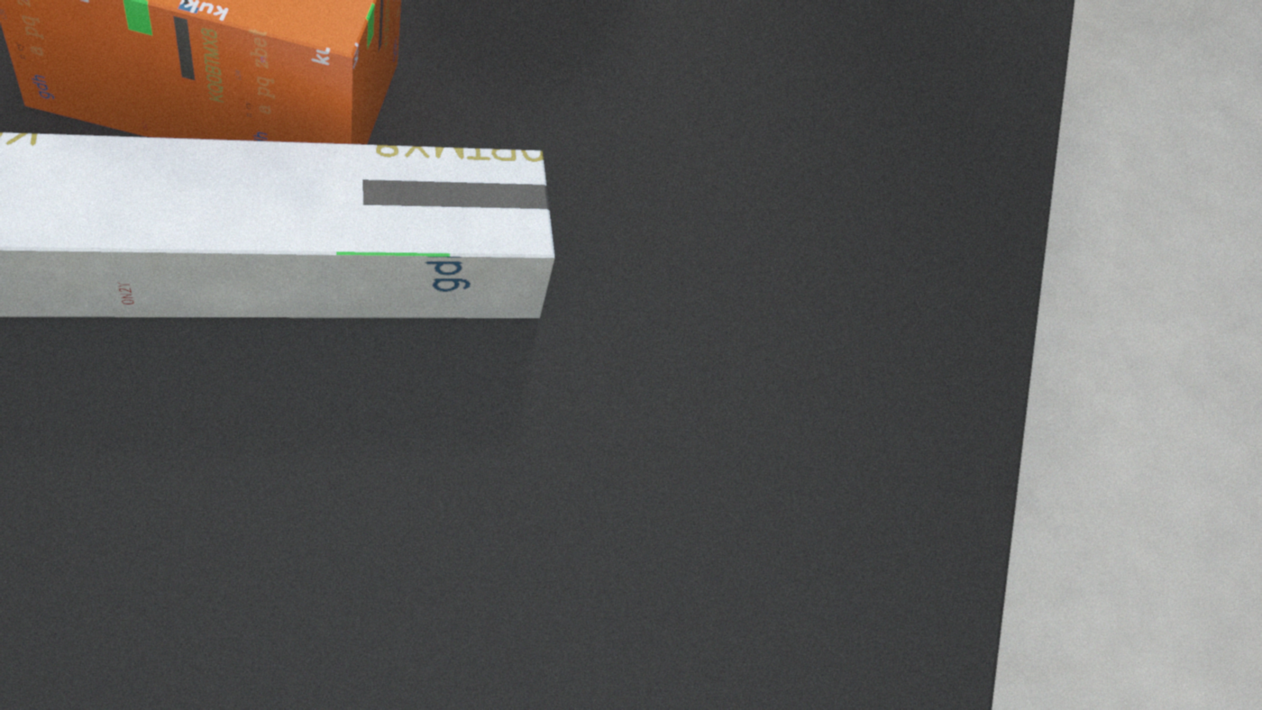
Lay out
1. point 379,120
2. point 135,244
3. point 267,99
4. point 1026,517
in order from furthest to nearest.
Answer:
point 1026,517, point 379,120, point 267,99, point 135,244

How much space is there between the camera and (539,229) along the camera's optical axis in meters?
0.428

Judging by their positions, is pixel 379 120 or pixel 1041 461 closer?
pixel 379 120

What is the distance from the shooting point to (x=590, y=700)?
0.385 m

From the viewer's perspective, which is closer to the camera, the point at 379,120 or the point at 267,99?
the point at 267,99

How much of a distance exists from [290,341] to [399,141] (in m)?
0.099

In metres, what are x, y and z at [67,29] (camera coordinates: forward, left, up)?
(0.422, 0.189, 0.109)

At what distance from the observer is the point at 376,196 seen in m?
0.421

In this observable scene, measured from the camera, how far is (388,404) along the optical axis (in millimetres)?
425

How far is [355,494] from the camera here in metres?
0.406

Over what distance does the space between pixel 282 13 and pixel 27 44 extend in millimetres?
93

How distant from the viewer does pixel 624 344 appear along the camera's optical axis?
0.456m

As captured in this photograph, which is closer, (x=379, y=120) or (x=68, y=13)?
(x=68, y=13)

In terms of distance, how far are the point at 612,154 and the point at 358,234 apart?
0.424ft

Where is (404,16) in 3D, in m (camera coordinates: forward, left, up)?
(0.520, 0.093, 0.140)

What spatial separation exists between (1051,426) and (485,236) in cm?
95.7

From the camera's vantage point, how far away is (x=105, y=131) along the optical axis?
0.461 m

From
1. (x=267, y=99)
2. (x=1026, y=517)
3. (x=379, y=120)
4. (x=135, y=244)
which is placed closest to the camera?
(x=135, y=244)

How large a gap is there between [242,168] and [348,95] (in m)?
0.043

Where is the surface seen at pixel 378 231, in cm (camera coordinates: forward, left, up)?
(41.4, 8.3, 4.1)

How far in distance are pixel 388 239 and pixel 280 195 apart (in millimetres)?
38

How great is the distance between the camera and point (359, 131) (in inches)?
17.98

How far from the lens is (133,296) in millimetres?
413
